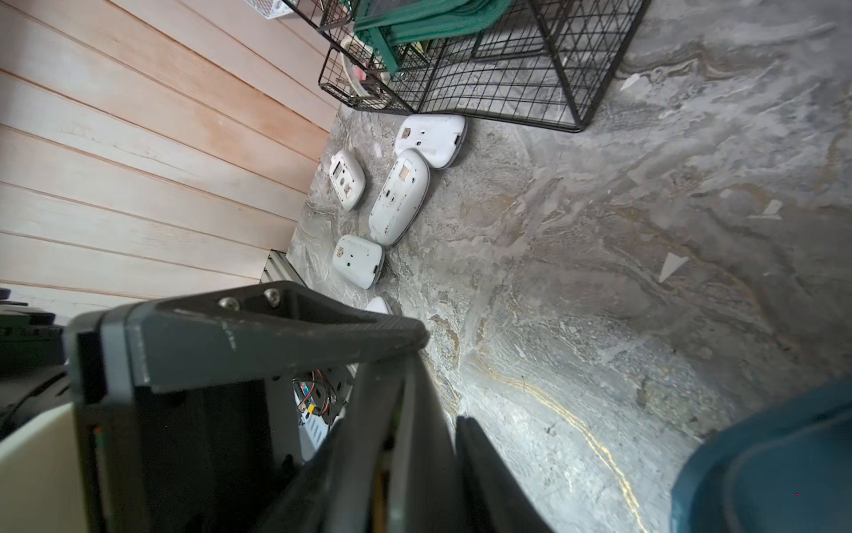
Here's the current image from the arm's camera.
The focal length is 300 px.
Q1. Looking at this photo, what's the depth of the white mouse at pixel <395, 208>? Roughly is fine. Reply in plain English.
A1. Looking through the camera, the white mouse at pixel <395, 208> is about 353 mm away.

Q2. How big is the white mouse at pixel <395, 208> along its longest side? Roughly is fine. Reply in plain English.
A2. At full length, the white mouse at pixel <395, 208> measures close to 109 mm.

